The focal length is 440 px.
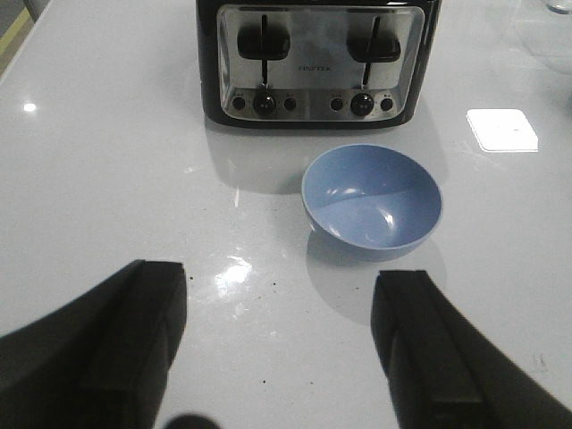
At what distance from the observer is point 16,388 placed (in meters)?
0.064

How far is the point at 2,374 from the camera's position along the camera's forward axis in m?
0.067

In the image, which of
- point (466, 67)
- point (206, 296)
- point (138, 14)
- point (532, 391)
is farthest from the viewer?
point (138, 14)

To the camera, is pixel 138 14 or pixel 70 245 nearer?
pixel 70 245

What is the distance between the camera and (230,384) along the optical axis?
1.152 ft

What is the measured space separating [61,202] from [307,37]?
31.2cm

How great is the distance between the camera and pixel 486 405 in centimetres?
7.0

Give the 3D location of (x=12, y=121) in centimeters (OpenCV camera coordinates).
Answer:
(-33.9, -9.1, 54.8)

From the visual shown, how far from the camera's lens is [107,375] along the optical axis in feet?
0.254

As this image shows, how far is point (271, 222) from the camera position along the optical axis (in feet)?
1.503

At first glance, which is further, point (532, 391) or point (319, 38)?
point (319, 38)

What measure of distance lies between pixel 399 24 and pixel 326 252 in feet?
0.797

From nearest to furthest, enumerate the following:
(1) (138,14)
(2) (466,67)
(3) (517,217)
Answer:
(3) (517,217) → (2) (466,67) → (1) (138,14)

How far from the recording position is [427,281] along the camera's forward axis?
106 millimetres

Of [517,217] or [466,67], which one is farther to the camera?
[466,67]

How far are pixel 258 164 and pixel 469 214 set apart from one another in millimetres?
241

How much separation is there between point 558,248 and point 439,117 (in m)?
0.219

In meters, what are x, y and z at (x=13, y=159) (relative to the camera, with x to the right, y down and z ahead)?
(-0.312, -0.040, 0.505)

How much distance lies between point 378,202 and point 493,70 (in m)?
0.342

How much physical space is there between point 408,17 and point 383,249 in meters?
0.240

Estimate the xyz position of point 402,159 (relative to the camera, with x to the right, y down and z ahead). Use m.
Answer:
(0.120, -0.036, 0.454)

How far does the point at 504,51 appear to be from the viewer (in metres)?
0.697

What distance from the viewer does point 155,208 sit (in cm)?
46.5
